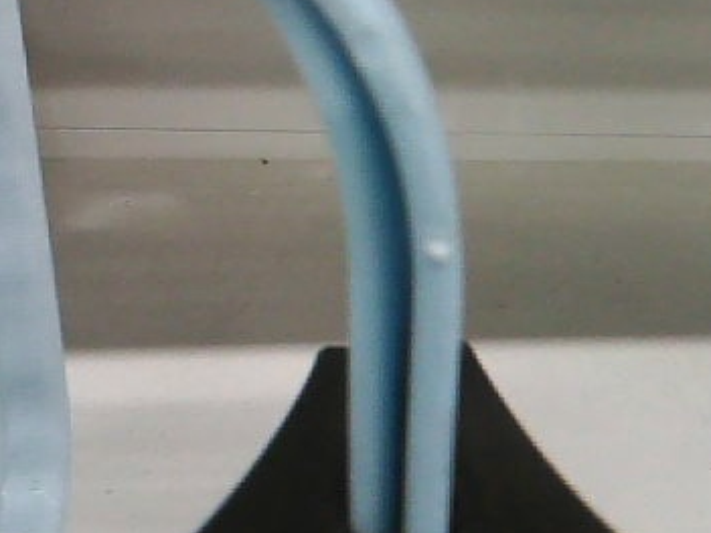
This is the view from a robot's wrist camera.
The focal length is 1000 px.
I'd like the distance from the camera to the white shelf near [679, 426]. 41.4 centimetres
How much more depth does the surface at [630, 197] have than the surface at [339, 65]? 49.2 centimetres
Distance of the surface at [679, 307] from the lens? 48.8 centimetres
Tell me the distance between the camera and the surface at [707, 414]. 42.1 centimetres
